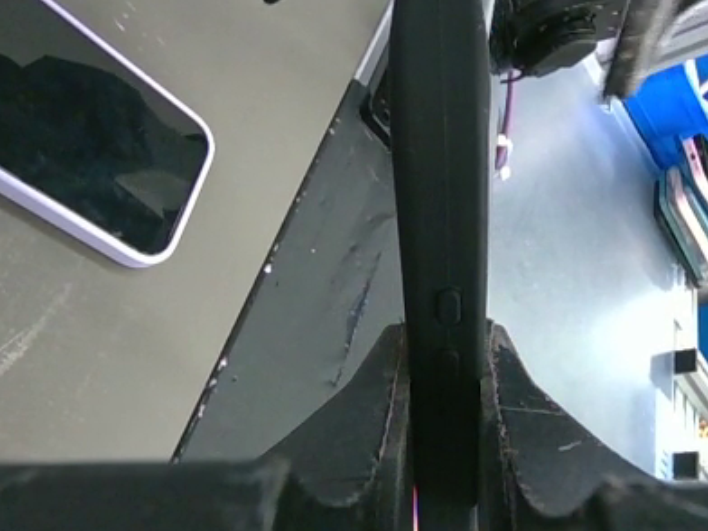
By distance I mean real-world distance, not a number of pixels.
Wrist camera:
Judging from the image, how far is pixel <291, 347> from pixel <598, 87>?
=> about 58 cm
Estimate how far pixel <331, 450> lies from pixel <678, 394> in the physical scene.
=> about 76 cm
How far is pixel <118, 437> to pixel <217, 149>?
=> about 14 cm
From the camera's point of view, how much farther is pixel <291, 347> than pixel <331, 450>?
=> about 26 cm
